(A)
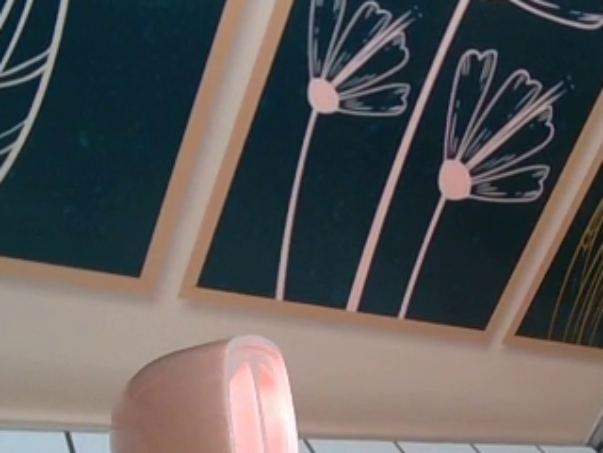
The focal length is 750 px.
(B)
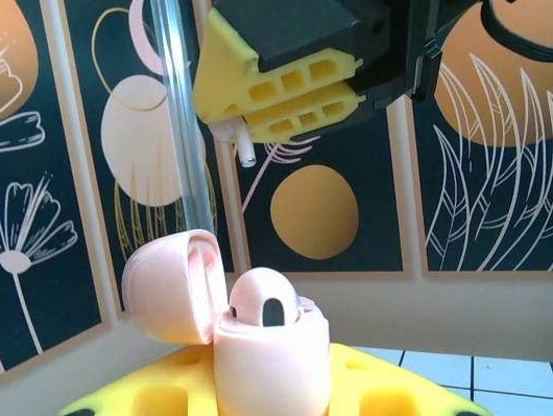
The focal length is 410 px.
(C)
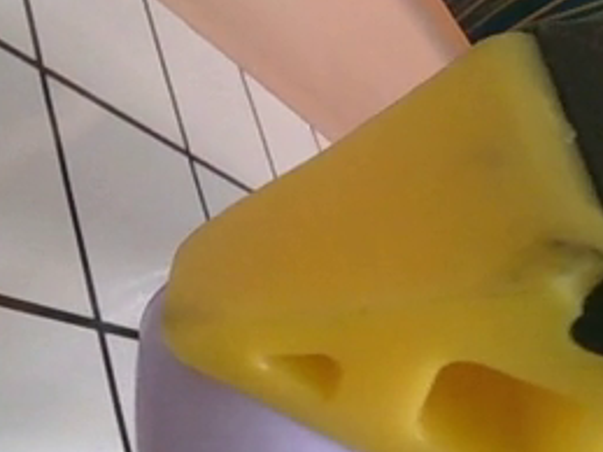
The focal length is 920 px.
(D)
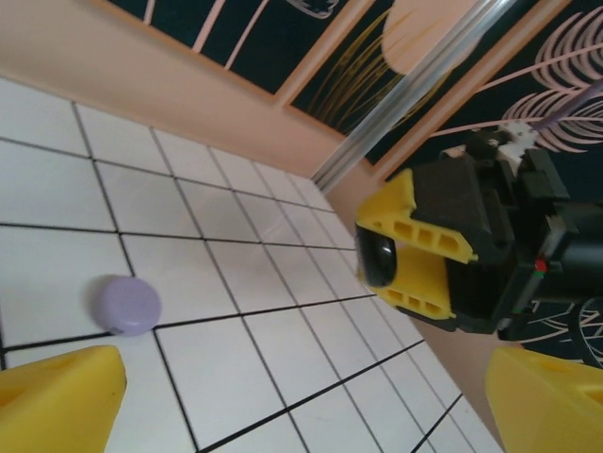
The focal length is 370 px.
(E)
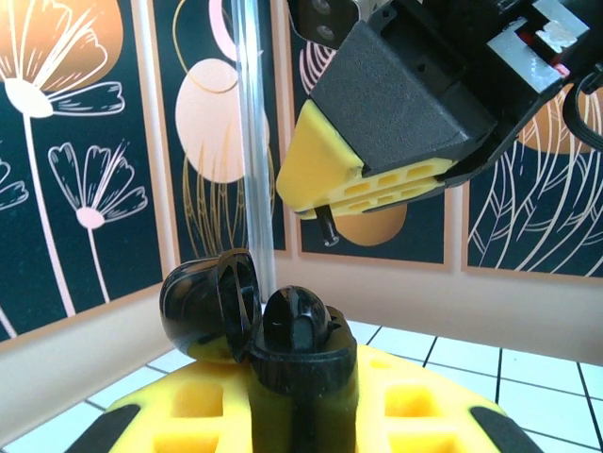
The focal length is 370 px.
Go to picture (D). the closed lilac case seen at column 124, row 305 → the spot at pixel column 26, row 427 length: 9.1 in
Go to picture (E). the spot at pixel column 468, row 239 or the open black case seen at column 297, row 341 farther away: The spot at pixel column 468, row 239
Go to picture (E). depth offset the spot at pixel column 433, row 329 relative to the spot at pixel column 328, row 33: 20.9 in
